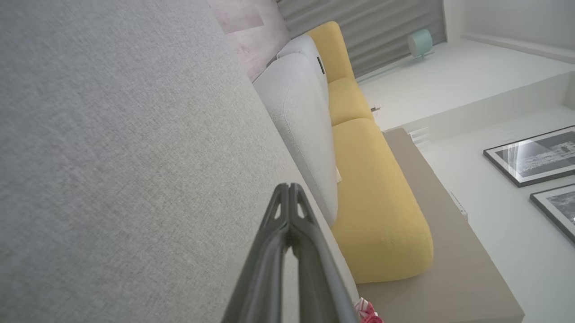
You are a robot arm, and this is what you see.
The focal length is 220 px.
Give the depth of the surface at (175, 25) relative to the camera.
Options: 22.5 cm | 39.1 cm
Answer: 22.5 cm
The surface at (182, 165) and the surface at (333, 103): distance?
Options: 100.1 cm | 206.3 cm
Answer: 206.3 cm
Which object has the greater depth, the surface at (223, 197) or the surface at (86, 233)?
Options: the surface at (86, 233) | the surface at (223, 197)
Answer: the surface at (223, 197)
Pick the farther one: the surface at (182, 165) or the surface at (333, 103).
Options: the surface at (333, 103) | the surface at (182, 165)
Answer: the surface at (333, 103)
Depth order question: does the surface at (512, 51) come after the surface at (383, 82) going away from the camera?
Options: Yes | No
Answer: No
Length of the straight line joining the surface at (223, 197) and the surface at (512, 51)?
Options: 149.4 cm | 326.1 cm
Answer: 326.1 cm
